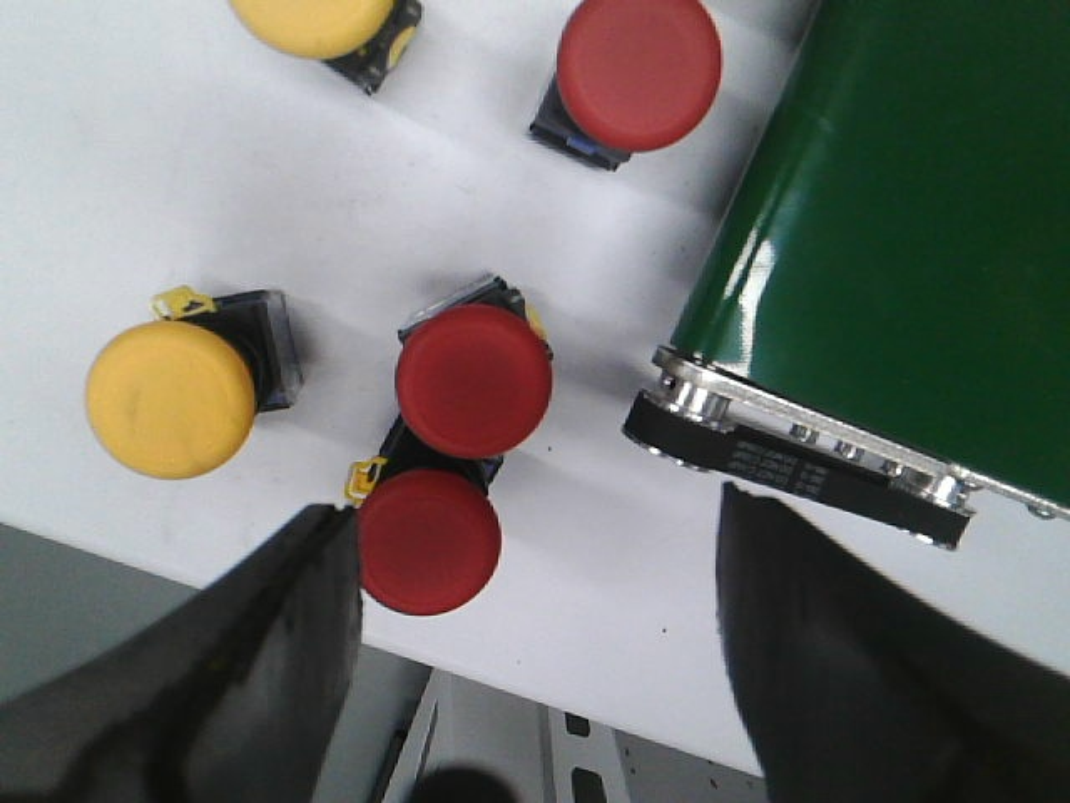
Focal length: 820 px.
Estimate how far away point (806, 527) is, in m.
0.102
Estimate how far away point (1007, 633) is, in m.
0.316
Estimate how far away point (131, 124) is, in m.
0.252
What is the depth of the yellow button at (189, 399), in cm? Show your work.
Real span ≈ 3.8 cm
Edges: (86, 399), (254, 399)
Apparent span = 254 − 86 = 168 px
Distance = focal length × real span / apparent span = 820 × 3.8 / 168 = 18.5 cm
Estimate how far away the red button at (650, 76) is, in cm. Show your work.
Real span ≈ 3.8 cm
Edges: (557, 76), (719, 76)
Apparent span = 719 − 557 = 162 px
Distance = focal length × real span / apparent span = 820 × 3.8 / 162 = 19.2 cm
